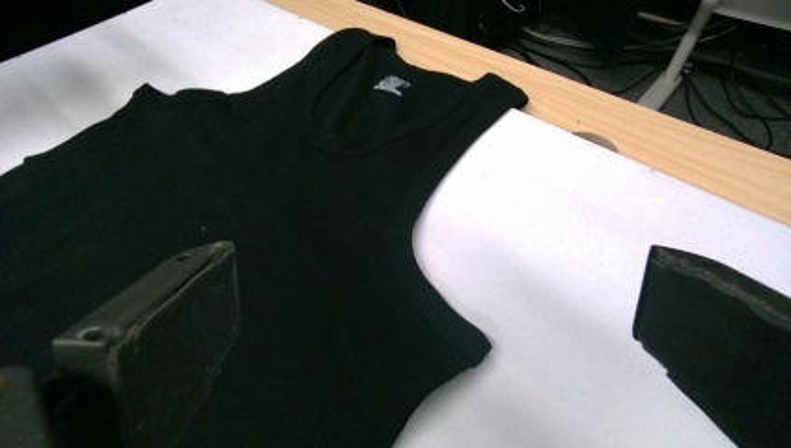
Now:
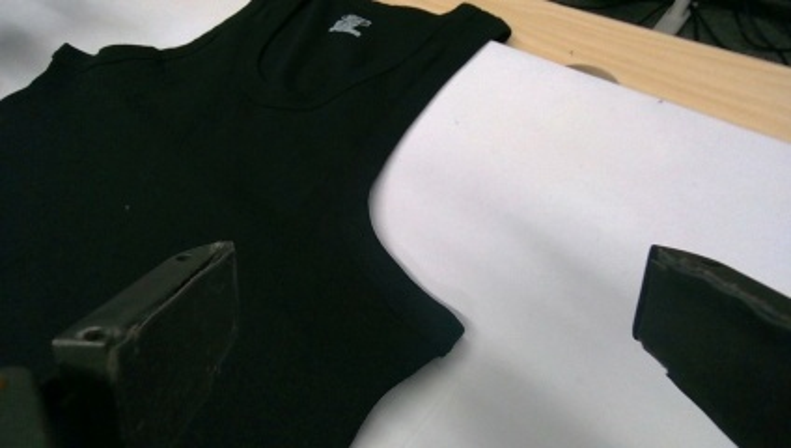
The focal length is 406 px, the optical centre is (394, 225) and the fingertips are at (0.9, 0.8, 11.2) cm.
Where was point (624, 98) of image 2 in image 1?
[622, 164]
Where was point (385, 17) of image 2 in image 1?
[422, 80]
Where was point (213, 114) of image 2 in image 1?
[275, 154]
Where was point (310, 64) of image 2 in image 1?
[358, 116]
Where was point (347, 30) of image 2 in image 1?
[390, 90]
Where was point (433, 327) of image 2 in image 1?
[466, 342]
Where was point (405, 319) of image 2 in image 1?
[442, 335]
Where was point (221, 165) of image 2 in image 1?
[284, 198]
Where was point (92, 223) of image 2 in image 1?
[173, 240]
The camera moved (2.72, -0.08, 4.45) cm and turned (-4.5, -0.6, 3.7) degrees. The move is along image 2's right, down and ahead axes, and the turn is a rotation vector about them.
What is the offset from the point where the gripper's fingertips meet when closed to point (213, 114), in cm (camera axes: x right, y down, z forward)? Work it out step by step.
In image 1: (275, 154)
Lens distortion: small
Corrected for the turn = (275, 154) rotated by (4.5, 0.6, -3.7) degrees = (272, 129)
Shift in x = 272 - 213 = 59 px
Pixels from centre = 272 - 394 = -122 px
Depth = (focal length * move right - pixels from centre * move ahead) / shift = (406 * 2.72 - (-122) * 4.45) / 59 = (1104.32 - (-542.9)) / 59 = 1647.22 / 59 = 27.9 cm
Right of the camera = (x - centre x) * depth / focal length = (213 - 394) * 27.9 / 406 = -12.4 cm
Down from the camera = (y - centre y) * depth / focal length = (114 - 225) * 27.9 / 406 = -7.6 cm
Offset = (right, down, depth) - fingertips = (-12.4, -7.6, 27.9) - (0.9, 0.8, 11.2) = (-13.3, -8.4, 16.7) cm
Between the fingers? no
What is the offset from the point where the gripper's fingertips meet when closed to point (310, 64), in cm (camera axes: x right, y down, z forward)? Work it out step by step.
In image 1: (358, 116)
Lens distortion: small
Corrected for the turn = (358, 116) rotated by (4.5, 0.6, -3.7) degrees = (353, 84)
Shift in x = 353 - 310 = 43 px
Pixels from centre = 353 - 394 = -41 px
Depth = (focal length * move right - pixels from centre * move ahead) / shift = (406 * 2.72 - (-41) * 4.45) / 43 = (1104.32 - (-182.45)) / 43 = 1286.77 / 43 = 29.9 cm
Right of the camera = (x - centre x) * depth / focal length = (310 - 394) * 29.9 / 406 = -6.2 cm
Down from the camera = (y - centre y) * depth / focal length = (64 - 225) * 29.9 / 406 = -11.9 cm
Offset = (right, down, depth) - fingertips = (-6.2, -11.9, 29.9) - (0.9, 0.8, 11.2) = (-7.1, -12.7, 18.7) cm
Between the fingers? no
